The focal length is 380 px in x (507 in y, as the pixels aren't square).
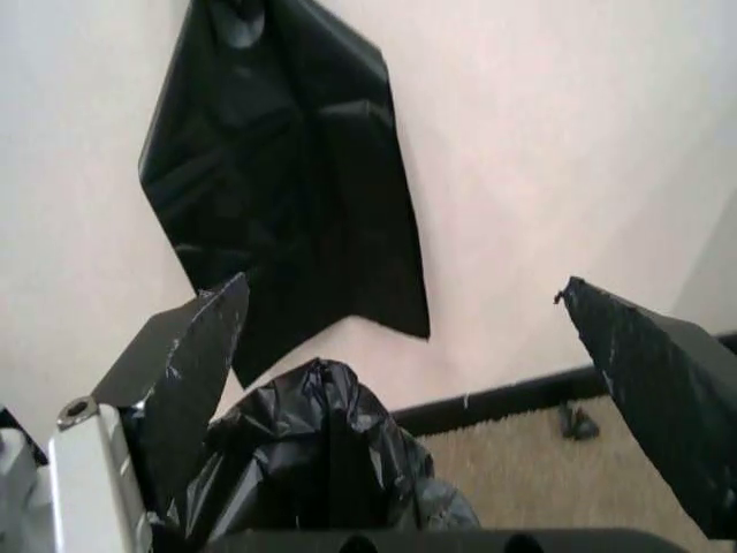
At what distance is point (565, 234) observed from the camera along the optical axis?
0.470 metres

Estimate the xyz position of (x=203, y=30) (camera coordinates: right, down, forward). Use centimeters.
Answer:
(-16.0, -18.8, 37.3)

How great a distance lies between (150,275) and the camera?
52.5cm

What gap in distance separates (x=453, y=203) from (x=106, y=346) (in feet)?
1.794

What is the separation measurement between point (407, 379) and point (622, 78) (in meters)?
0.395

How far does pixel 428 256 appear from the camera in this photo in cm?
49.2

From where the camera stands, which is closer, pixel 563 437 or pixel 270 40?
pixel 270 40

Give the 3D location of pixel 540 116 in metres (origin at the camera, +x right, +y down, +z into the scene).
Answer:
(0.200, -0.137, 0.416)

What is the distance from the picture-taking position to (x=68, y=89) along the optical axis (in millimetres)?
428

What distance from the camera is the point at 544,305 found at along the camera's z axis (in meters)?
0.513

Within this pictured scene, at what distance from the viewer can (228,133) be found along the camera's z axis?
411mm

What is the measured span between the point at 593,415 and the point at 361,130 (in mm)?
451

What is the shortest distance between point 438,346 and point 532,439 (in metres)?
0.172

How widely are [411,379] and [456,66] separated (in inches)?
13.42

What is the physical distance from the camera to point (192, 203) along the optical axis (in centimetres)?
42.3

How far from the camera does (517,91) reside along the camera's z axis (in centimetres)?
40.6

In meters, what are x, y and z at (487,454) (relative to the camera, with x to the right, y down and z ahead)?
(0.186, 0.195, 0.554)

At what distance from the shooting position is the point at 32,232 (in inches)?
19.92

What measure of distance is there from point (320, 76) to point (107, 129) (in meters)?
0.275
